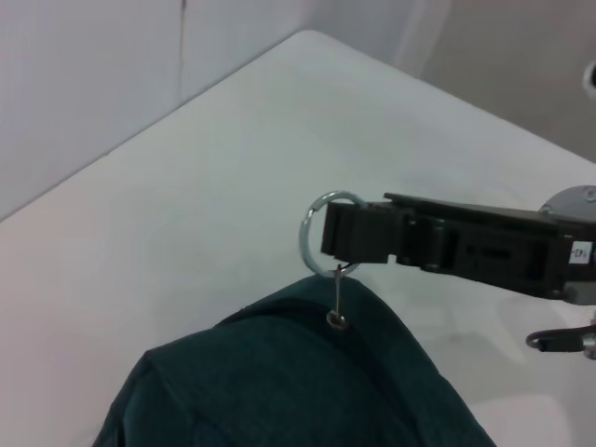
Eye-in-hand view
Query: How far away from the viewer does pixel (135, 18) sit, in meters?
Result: 0.428
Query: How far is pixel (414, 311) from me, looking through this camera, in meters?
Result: 0.442
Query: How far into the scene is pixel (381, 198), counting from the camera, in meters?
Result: 0.522
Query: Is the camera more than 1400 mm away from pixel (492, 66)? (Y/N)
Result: N
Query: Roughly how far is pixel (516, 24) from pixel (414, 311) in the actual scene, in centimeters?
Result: 84.3
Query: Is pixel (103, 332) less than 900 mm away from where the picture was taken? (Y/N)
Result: Y
